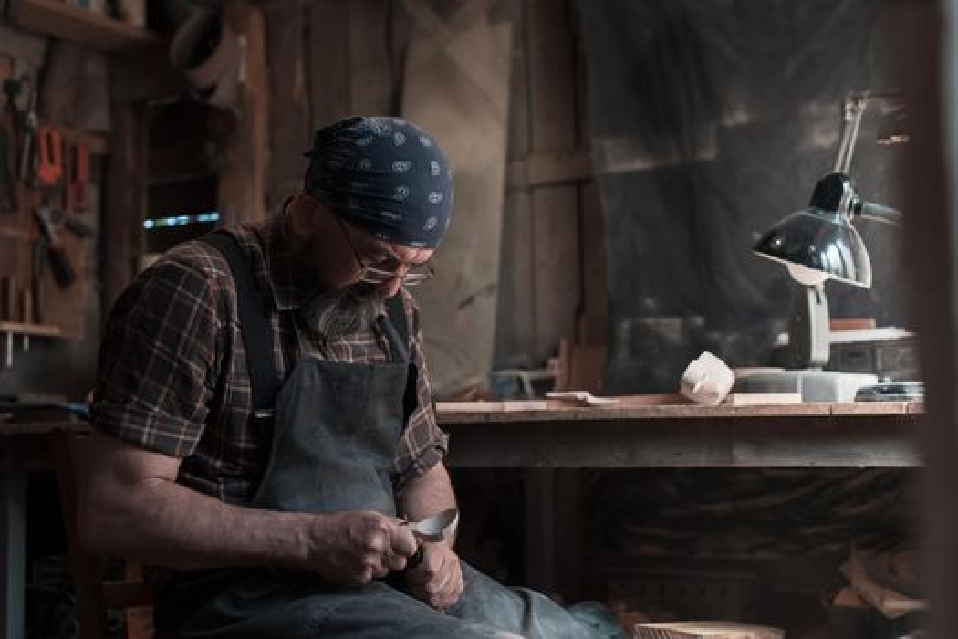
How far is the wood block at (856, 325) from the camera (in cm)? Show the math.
Endpoints: (829, 325), (876, 323)
Physical size ≈ 15.8 cm
Size in pixels = √((876 - 829)² + (325 - 323)²) = 47 px
Focal length ≈ 1100 px
Depth = focal length · physical size / size in pixels = 1100 · 15.8 / 47 = 369.8 cm
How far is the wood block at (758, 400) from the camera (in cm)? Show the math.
Endpoints: (725, 400), (802, 398)
Physical size ≈ 18.8 cm
Size in pixels = √((802 - 725)² + (400 - 398)²) = 77 px
Depth = focal length · physical size / size in pixels = 1100 · 18.8 / 77 = 268.6 cm
